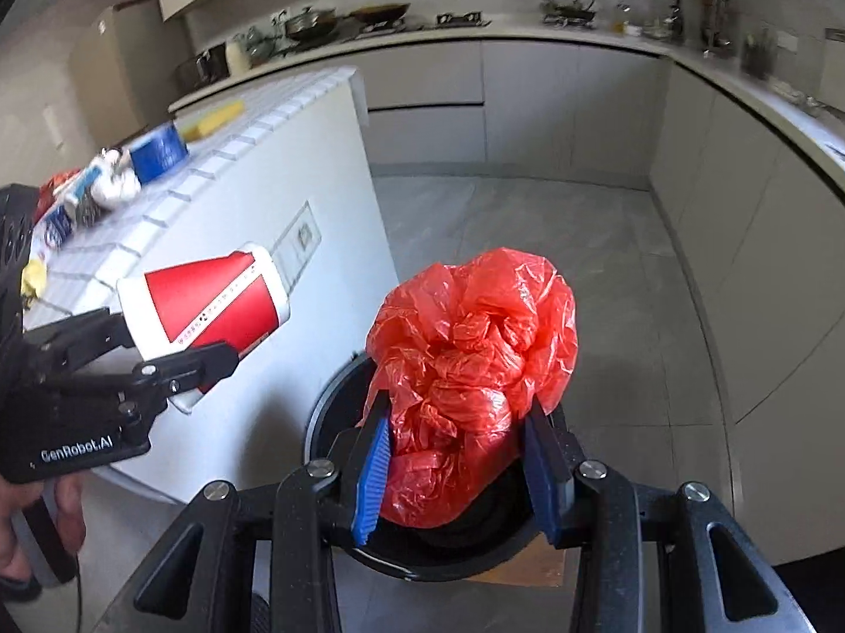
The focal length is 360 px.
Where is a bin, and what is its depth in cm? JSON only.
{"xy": [334, 419], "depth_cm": 32.7}
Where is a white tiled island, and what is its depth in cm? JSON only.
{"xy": [262, 150], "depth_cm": 34.5}
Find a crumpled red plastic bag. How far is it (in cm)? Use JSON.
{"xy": [474, 365], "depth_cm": 9.8}
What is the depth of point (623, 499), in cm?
6.1
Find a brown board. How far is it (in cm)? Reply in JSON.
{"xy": [533, 564], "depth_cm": 39.7}
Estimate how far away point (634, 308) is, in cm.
117.5
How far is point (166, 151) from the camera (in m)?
0.284
